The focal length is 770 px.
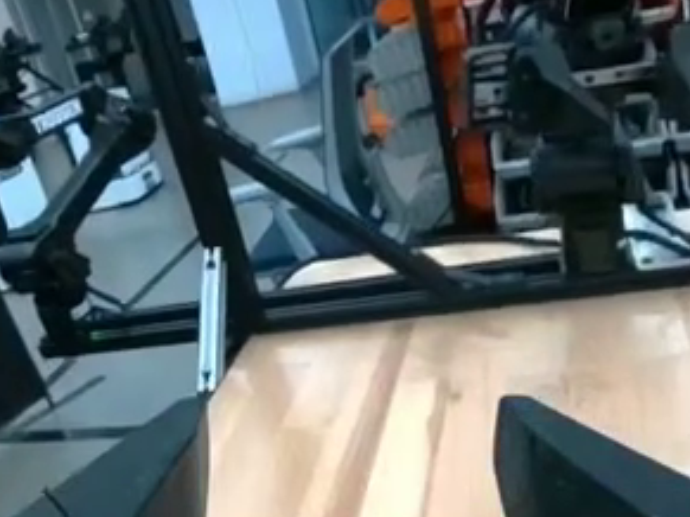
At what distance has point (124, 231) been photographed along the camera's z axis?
15.101 feet

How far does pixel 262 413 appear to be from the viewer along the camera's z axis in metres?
0.675

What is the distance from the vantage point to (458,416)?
603 mm

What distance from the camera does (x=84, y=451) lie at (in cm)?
232.2

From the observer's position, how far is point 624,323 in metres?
0.676

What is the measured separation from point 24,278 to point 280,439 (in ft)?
1.347

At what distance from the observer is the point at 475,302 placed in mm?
763

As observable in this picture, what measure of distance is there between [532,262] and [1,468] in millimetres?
2143

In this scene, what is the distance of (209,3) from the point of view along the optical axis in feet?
18.101

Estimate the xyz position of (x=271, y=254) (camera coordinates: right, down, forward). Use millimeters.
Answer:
(-228, -9, 2313)

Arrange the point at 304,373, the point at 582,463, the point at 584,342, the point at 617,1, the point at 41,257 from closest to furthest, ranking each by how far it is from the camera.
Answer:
the point at 582,463 → the point at 617,1 → the point at 584,342 → the point at 304,373 → the point at 41,257

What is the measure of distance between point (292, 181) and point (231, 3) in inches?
200.24

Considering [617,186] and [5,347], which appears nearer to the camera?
[617,186]

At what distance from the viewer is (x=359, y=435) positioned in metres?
0.609

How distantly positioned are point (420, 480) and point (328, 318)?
29.0 centimetres

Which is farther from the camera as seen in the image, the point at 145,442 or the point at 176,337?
the point at 176,337

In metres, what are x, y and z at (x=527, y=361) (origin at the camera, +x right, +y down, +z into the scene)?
(0.151, 0.087, 0.655)

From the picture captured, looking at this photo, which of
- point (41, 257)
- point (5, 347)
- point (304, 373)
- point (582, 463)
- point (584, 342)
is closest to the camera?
point (582, 463)

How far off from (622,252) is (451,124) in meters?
2.022

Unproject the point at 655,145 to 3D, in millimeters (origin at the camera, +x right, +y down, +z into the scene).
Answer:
(857, -310, 2236)

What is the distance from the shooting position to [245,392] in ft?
2.357

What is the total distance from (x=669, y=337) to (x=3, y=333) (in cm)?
250.7

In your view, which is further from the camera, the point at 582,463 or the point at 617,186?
the point at 617,186
